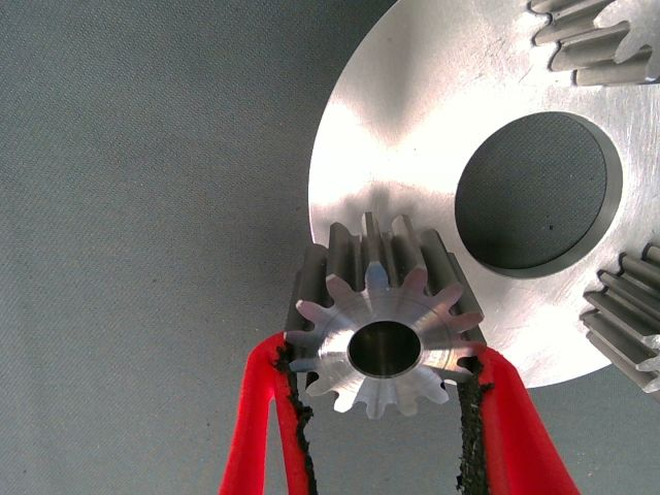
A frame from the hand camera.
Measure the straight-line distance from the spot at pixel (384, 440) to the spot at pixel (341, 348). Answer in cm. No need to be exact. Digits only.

9

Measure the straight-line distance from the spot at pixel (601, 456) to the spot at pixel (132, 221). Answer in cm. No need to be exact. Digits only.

20

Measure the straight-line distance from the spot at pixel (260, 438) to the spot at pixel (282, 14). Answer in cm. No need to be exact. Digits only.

10

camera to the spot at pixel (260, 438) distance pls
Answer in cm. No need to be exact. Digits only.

7

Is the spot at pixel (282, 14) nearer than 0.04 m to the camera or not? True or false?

false

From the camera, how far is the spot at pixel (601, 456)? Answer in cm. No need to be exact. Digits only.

16

